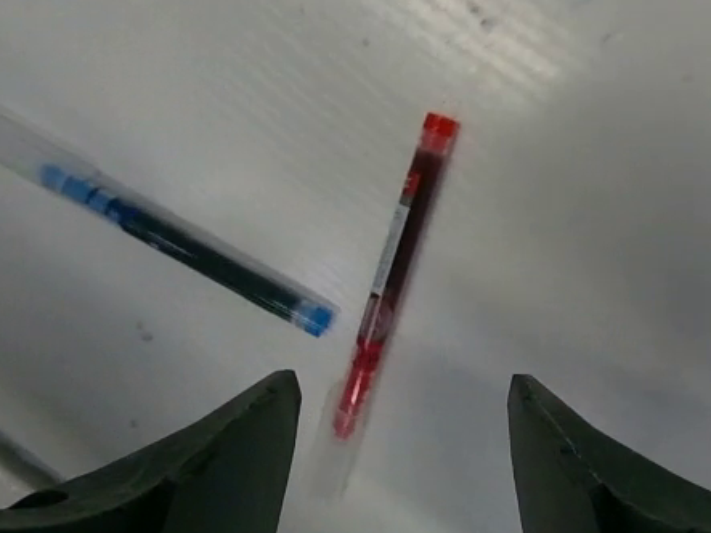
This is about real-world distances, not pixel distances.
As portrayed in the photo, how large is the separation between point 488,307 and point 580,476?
0.118m

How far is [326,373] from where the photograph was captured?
0.722 feet

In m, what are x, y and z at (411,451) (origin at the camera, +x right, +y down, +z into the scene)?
(0.020, 0.065, 0.217)

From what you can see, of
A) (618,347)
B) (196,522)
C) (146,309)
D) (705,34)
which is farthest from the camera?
(146,309)

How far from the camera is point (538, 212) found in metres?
0.186

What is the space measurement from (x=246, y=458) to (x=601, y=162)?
0.428 ft

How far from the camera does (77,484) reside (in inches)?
3.39

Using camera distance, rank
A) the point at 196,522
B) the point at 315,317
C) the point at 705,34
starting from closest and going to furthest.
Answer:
the point at 196,522, the point at 705,34, the point at 315,317

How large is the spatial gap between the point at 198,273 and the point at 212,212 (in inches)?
0.90

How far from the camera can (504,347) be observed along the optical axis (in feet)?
0.651

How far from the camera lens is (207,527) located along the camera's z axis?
89 mm

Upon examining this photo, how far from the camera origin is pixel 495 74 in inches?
7.18

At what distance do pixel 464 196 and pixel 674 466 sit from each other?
0.110 metres

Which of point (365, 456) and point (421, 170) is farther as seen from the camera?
point (365, 456)

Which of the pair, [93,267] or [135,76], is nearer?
[135,76]

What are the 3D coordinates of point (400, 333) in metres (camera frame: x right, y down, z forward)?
(0.015, 0.022, 0.208)

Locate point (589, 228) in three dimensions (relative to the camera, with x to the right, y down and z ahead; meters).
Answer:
(0.070, -0.011, 0.183)

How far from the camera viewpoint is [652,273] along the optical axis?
18.0cm

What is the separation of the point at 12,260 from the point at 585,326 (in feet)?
0.687

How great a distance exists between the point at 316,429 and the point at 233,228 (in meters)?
0.076

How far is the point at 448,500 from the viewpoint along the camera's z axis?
0.216m

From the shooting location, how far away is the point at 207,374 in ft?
0.771

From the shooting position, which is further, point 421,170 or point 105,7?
point 105,7
